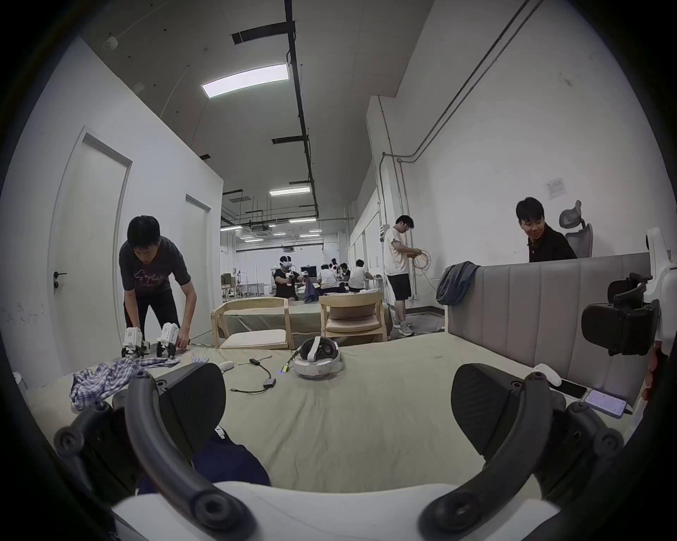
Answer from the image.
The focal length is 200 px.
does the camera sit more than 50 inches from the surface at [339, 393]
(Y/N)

N

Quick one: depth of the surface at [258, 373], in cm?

~72.2 centimetres

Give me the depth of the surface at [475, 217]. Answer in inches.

~87.4 inches

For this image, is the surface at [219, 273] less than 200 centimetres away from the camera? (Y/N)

N

